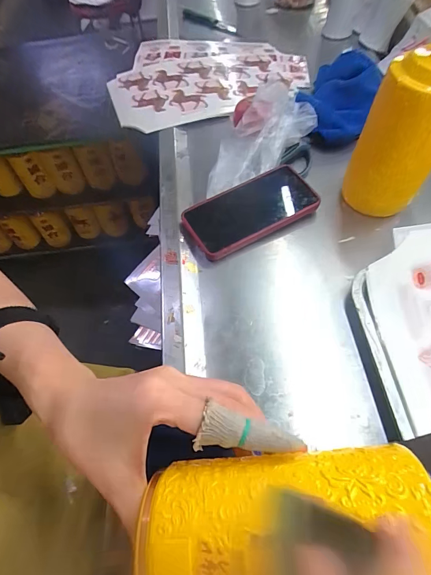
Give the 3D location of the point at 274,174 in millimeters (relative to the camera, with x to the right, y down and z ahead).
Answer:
(78, -148, 459)

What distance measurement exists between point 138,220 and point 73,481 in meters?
0.958

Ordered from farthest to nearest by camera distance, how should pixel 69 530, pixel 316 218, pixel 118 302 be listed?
pixel 118 302 → pixel 316 218 → pixel 69 530

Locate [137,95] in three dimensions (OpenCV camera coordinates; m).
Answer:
(-0.134, -0.329, 0.598)

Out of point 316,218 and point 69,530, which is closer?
point 69,530

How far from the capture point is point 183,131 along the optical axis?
0.554 meters

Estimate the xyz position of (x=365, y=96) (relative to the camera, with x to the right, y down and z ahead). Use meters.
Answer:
(0.217, -0.275, 0.511)

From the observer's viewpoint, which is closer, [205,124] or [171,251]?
[171,251]

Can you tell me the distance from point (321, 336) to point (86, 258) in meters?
1.037

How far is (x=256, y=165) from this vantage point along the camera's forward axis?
474 mm

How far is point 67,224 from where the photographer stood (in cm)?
114.8

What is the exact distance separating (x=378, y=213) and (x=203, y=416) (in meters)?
0.375

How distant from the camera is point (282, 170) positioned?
0.464 m

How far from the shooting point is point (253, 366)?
1.118 feet

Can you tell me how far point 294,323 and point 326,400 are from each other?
0.084 meters

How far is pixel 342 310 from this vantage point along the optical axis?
370 millimetres

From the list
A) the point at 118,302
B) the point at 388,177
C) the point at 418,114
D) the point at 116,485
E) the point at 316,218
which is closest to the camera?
the point at 116,485

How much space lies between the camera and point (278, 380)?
13.09 inches

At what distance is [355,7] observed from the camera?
30.90 inches

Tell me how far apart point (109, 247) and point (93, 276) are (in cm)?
12.0

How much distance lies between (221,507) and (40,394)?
140 mm

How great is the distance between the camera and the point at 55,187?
1.030 meters

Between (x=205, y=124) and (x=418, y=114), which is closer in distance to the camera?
(x=418, y=114)
